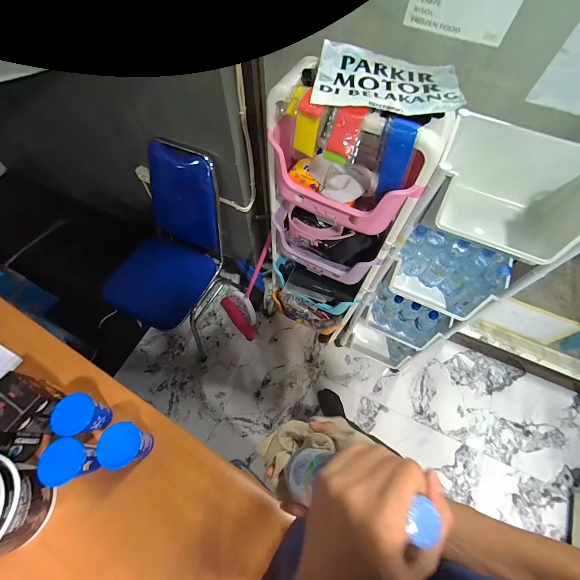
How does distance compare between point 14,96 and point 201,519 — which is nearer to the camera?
point 201,519

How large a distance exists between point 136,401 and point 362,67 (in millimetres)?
1003

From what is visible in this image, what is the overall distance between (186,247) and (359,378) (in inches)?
49.44

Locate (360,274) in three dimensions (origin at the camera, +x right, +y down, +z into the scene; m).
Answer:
(0.246, -0.055, 1.012)

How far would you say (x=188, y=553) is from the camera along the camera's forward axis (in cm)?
63.7

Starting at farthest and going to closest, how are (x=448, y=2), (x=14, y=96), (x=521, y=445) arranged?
(x=14, y=96), (x=521, y=445), (x=448, y=2)

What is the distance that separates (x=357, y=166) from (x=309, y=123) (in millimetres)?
247

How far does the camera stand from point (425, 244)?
96.1 centimetres

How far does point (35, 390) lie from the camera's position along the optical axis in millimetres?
669

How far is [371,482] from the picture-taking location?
8.76 inches

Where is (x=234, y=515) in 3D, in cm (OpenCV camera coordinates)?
(-12.9, 52.7, 68.4)

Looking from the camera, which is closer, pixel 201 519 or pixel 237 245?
pixel 201 519

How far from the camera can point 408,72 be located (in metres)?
0.671

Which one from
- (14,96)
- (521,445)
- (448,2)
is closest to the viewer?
(448,2)

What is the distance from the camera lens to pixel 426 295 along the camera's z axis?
41.34 inches

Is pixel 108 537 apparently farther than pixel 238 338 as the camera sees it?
No

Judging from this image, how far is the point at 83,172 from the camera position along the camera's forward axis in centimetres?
210.7

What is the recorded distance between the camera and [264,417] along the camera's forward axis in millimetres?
1545

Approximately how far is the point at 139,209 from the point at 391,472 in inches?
99.15

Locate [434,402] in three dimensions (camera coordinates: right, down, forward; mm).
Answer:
(806, 628, 1629)

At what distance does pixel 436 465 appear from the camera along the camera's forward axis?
4.844 feet

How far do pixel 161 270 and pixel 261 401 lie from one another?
95.4cm

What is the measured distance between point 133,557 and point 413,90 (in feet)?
3.859
